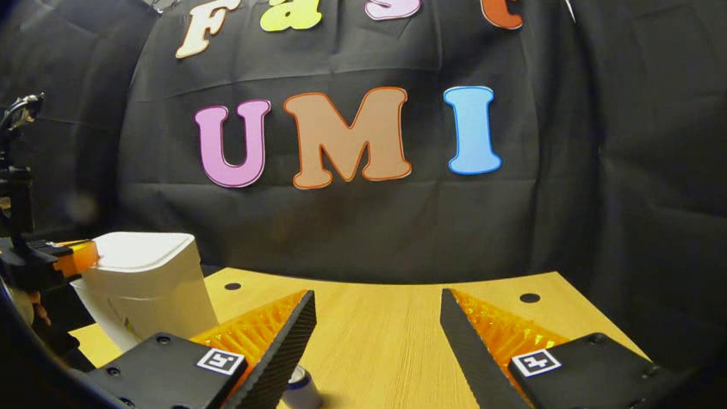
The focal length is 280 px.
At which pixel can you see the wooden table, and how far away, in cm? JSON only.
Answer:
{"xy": [383, 336], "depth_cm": 52.2}

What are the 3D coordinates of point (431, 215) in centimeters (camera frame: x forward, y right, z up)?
(77.2, 19.0, -3.5)

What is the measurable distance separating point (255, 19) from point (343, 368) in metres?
1.146

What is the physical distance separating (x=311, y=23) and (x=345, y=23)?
0.115 meters

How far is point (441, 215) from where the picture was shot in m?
0.768

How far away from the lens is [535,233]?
29.03 inches

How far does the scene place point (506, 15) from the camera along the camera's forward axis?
2.067 feet

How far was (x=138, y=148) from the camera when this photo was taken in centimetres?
79.6

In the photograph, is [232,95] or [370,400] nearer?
[370,400]

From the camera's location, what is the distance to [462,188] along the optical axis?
0.747 metres

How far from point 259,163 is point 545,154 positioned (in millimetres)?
850

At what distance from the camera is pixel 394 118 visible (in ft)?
2.444

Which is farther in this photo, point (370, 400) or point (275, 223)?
point (275, 223)

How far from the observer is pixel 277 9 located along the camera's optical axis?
723 mm

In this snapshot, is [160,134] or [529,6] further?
[160,134]

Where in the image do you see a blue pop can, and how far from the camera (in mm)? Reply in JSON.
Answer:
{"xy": [301, 389], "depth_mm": 276}

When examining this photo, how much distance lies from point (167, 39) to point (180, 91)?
345mm

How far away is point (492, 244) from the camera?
0.762 m

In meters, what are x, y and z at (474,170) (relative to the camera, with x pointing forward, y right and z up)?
(0.734, 0.304, 0.106)

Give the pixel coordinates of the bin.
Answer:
(146, 280)
